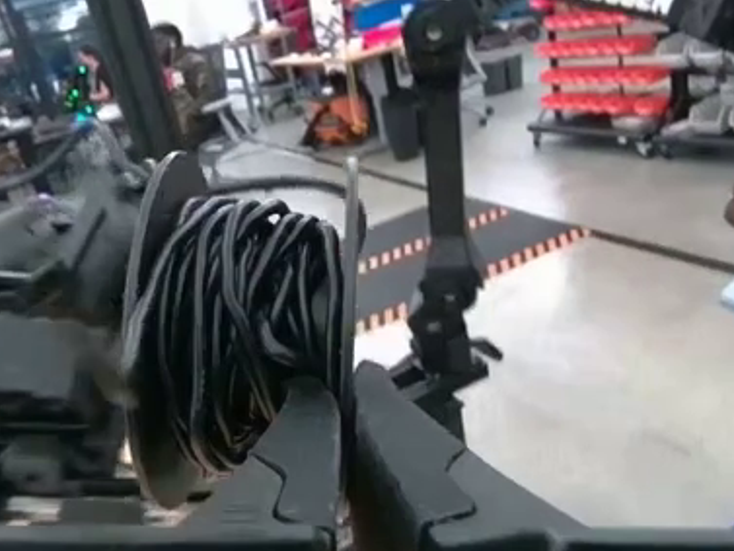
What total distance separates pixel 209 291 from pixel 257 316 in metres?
0.011

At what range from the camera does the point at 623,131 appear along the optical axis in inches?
141.38

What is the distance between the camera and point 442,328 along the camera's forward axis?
71.1cm

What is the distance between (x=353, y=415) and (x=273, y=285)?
3.7 cm

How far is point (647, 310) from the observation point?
2.189 m

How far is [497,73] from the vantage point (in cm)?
509.4

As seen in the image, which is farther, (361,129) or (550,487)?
(361,129)

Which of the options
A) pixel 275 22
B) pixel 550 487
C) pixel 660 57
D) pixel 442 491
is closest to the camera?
pixel 442 491

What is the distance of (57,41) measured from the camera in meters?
3.858

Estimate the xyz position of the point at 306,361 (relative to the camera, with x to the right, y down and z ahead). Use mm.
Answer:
(-11, 15, 110)

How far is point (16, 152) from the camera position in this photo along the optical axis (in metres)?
2.983

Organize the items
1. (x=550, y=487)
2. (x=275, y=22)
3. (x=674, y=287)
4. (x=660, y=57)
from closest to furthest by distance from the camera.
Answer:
(x=550, y=487)
(x=674, y=287)
(x=660, y=57)
(x=275, y=22)

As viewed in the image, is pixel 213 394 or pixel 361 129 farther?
pixel 361 129

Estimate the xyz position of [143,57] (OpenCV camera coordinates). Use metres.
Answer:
(-0.180, -0.175, 0.490)

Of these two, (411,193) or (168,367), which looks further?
(411,193)

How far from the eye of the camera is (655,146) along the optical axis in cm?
358.5

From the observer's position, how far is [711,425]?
165.2 centimetres

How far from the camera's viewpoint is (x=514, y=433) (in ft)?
5.716

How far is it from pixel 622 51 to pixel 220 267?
386.8cm

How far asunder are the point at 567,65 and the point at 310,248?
4057 mm

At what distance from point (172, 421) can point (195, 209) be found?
4.3 centimetres

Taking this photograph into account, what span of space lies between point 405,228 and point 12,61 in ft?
8.843

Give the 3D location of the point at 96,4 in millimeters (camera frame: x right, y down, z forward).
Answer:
(-210, -210, 468)
